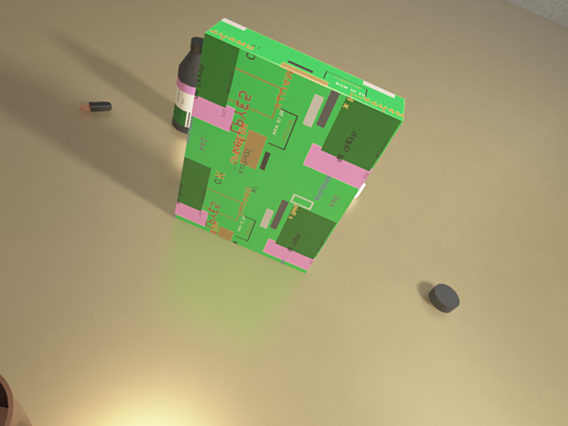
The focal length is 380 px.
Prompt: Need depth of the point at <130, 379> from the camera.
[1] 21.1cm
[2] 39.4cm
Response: 2

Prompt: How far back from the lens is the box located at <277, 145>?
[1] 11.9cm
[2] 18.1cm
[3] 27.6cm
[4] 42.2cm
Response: 4

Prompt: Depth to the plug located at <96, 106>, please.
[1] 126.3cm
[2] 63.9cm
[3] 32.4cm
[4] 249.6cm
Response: 2

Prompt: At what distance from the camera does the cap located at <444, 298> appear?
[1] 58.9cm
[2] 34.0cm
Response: 1

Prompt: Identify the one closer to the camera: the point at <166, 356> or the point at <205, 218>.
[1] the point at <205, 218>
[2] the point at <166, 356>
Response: 2

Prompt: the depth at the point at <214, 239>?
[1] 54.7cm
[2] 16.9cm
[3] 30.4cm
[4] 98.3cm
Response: 1

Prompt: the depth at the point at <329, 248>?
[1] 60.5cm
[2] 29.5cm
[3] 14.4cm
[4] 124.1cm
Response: 1

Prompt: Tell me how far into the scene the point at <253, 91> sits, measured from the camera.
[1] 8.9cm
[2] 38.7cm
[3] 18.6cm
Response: 2

